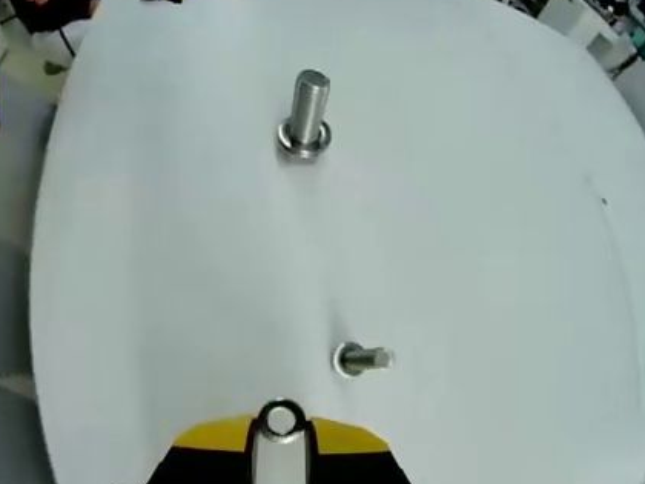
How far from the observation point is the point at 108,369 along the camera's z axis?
0.147m

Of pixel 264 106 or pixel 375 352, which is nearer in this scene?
pixel 375 352

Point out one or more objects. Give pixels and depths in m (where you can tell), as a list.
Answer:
- large bolt (303, 111): 0.180 m
- table (502, 211): 0.240 m
- small bolt (363, 358): 0.141 m
- small washer (283, 404)

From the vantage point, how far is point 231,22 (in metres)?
0.279

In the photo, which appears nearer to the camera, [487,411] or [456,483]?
[456,483]

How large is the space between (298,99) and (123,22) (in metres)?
0.295

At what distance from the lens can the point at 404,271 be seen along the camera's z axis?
203mm

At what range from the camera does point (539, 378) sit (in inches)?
7.65

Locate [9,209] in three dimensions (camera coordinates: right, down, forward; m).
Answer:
(-0.239, -0.035, 0.166)

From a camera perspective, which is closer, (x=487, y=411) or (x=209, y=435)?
(x=209, y=435)

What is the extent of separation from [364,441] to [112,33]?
425 millimetres

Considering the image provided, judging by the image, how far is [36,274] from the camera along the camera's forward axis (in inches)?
6.18

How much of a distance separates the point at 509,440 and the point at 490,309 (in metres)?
0.097

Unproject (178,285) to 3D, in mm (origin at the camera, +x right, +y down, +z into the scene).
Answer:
(-83, 24, 174)

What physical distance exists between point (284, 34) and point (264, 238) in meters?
0.224

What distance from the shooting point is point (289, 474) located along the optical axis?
146 mm

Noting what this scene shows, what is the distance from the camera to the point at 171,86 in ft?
0.758

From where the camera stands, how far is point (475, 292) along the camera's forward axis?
0.680 ft
